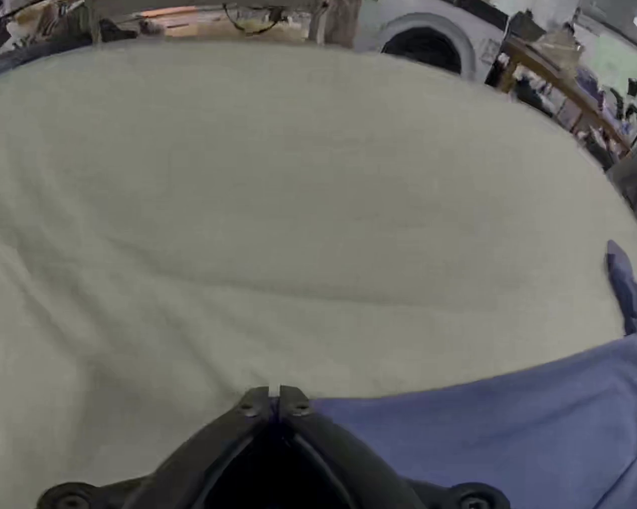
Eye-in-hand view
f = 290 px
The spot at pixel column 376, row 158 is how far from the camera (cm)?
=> approx. 26.4 cm
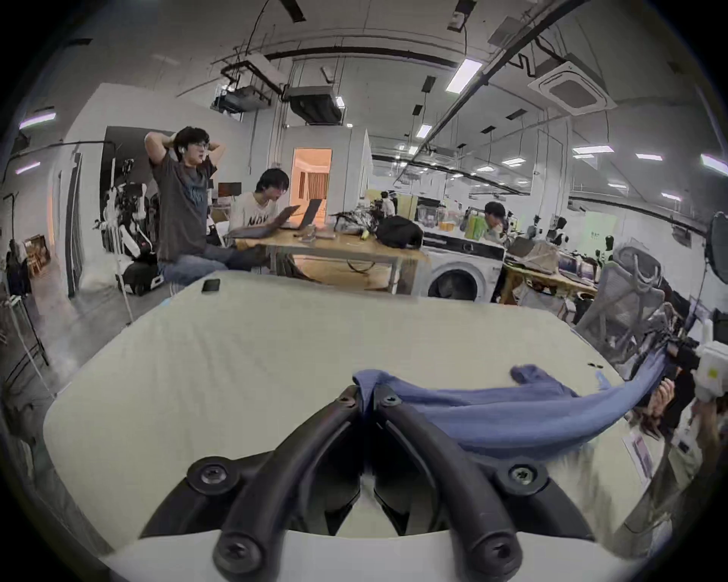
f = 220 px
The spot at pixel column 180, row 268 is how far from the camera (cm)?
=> approx. 90.1 cm
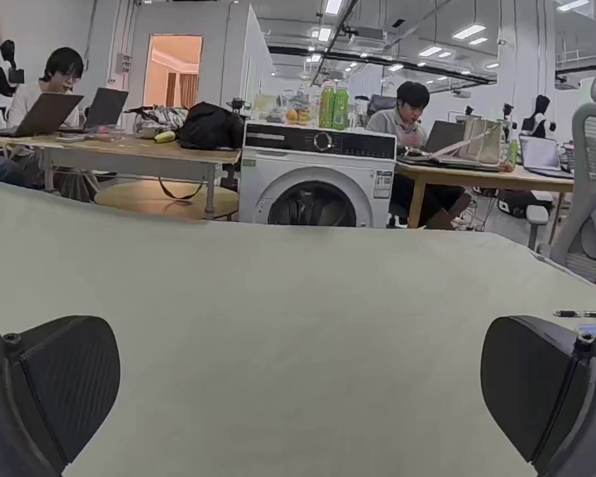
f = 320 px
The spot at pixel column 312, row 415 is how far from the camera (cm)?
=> approx. 31.7 cm
